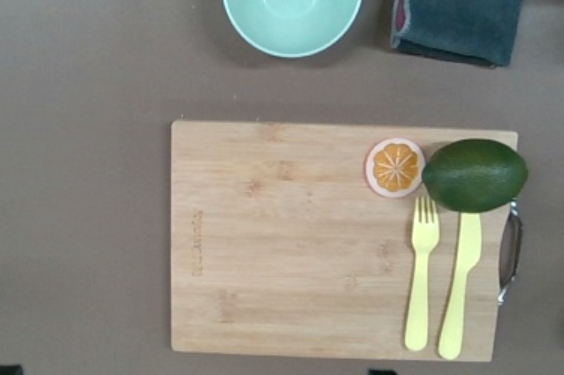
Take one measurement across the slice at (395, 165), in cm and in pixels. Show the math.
Real size ≈ 5.6 cm
Endpoints: (395, 138), (395, 197)
Apparent size = 197 - 138 = 59 px
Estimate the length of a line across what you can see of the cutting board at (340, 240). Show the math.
Real size ≈ 23.6 cm
Endpoints: (337, 358), (344, 127)
Apparent size = √((344 - 337)² + (358 - 127)²) = 231 px
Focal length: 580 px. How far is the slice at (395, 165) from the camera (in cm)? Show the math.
Depth = focal length × real size / apparent size = 580 × 5.6 / 59 = 55.1 cm
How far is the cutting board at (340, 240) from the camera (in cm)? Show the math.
Depth = focal length × real size / apparent size = 580 × 23.6 / 231 = 59.3 cm
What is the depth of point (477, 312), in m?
0.576
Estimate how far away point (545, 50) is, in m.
0.542
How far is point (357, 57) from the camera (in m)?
0.550
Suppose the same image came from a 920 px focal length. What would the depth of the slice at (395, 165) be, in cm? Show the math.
Depth = focal length × real size / apparent size = 920 × 5.6 / 59 = 87.3 cm
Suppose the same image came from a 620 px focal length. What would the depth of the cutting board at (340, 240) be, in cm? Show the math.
Depth = focal length × real size / apparent size = 620 × 23.6 / 231 = 63.3 cm
